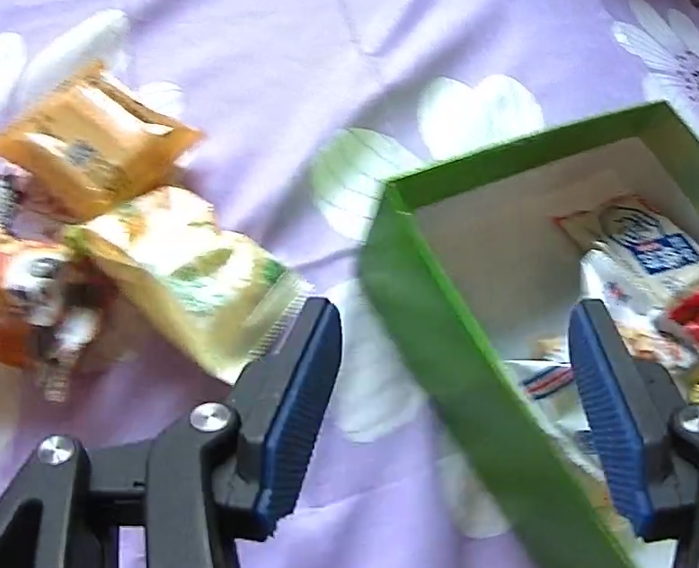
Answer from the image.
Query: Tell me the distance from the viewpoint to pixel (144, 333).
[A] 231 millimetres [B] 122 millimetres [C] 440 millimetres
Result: A
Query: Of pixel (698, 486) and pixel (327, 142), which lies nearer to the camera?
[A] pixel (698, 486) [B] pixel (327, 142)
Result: A
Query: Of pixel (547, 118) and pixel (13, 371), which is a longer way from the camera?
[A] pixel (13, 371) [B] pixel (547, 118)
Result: B
